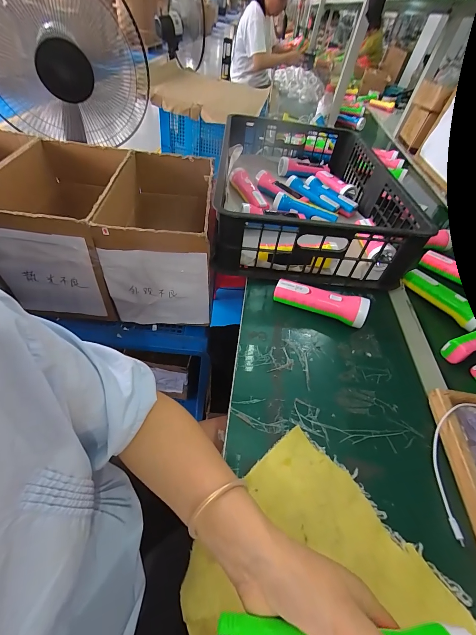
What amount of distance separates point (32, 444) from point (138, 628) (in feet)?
1.18

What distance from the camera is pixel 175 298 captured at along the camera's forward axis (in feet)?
1.99

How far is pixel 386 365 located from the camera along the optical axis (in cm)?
45.2

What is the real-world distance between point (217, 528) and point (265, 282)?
416 millimetres

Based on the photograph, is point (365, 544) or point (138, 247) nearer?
point (365, 544)

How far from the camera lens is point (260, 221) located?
46.0 cm

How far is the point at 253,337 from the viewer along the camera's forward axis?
18.34 inches

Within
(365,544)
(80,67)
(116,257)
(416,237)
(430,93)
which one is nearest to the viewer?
(365,544)

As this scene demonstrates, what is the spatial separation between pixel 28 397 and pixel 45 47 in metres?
0.85

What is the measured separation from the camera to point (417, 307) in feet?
1.92

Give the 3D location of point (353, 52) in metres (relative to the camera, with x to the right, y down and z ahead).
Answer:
(0.470, -1.076, 1.125)

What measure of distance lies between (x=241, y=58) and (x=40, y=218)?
200.3 cm

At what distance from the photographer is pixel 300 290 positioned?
1.640 ft

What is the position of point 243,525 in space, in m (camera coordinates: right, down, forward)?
(0.004, 0.159, 0.211)

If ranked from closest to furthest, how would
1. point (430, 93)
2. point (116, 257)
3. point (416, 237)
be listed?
point (416, 237)
point (116, 257)
point (430, 93)

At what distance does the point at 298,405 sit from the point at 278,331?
0.437 ft

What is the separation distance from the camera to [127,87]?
753 mm

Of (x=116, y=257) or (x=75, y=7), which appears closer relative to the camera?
(x=116, y=257)

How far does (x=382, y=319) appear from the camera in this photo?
0.52m

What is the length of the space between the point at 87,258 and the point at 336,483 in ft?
1.78

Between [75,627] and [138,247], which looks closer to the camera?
[75,627]

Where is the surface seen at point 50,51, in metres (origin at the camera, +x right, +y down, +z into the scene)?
(-0.427, -0.606, 0.630)

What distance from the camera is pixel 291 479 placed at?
0.33m
